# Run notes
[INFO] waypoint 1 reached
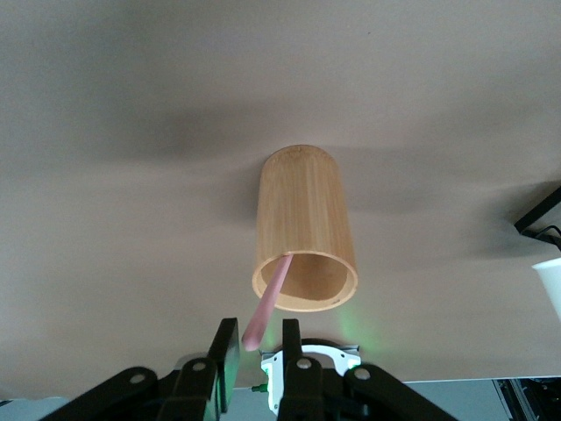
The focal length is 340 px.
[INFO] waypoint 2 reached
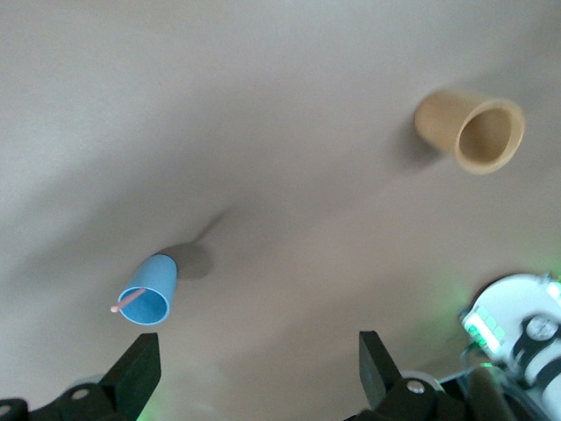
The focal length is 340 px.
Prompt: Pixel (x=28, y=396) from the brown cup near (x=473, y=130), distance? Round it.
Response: ~41 inches

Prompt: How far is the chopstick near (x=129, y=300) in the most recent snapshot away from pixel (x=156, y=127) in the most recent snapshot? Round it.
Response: ~10 inches

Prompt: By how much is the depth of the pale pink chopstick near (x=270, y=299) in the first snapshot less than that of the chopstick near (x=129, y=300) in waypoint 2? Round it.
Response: 13 inches

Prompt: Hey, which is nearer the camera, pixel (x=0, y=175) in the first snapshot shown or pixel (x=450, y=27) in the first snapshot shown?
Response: pixel (x=450, y=27) in the first snapshot shown

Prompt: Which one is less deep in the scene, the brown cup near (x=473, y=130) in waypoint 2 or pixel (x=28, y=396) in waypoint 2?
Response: the brown cup near (x=473, y=130) in waypoint 2

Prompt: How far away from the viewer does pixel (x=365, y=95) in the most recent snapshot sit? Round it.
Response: ~19 inches

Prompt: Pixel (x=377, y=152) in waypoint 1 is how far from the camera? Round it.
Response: ~13 inches

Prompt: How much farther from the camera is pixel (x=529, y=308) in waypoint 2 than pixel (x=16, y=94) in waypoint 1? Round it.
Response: 13 inches

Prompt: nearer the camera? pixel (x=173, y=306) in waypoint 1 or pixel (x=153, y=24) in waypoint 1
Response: pixel (x=153, y=24) in waypoint 1

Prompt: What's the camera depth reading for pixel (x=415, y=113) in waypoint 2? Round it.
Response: ~20 inches

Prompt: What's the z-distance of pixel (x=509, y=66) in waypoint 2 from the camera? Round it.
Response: ~19 inches

